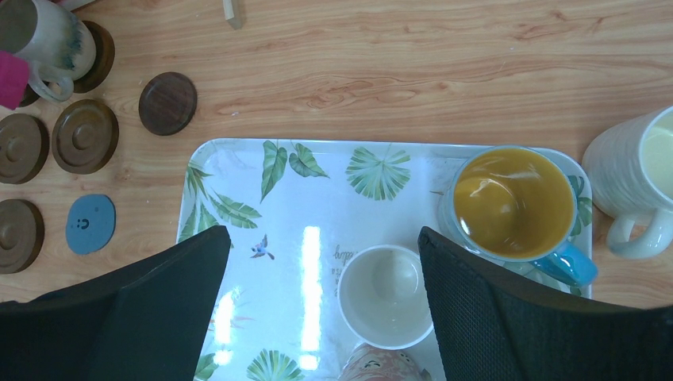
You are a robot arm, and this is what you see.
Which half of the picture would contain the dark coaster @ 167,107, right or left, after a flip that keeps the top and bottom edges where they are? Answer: right
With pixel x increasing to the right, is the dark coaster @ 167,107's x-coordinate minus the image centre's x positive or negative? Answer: negative
